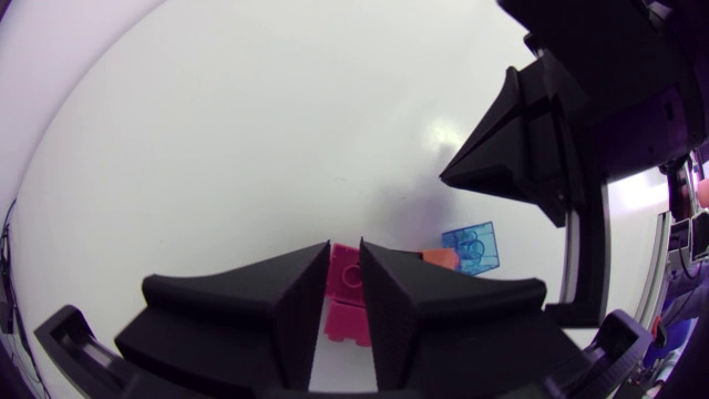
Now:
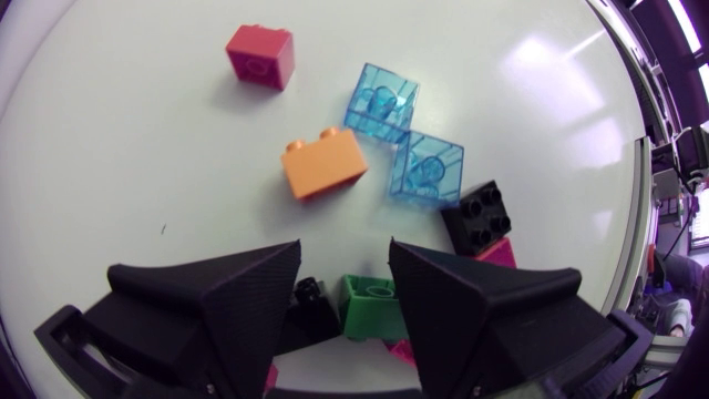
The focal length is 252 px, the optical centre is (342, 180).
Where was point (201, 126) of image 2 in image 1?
hidden
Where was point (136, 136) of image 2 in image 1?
hidden
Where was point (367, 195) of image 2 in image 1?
hidden
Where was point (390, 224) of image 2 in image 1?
hidden
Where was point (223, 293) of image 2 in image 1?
on the gripper
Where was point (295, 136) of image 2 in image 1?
hidden
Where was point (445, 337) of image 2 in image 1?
on the gripper
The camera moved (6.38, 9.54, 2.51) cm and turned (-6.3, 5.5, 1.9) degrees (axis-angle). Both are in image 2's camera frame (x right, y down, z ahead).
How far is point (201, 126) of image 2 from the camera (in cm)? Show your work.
Same point in image 1: hidden, so can't triangulate
Depth by eye ~ 12.9 cm
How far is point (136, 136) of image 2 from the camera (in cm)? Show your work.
Same point in image 1: hidden, so can't triangulate
Depth by eye ~ 12.3 cm
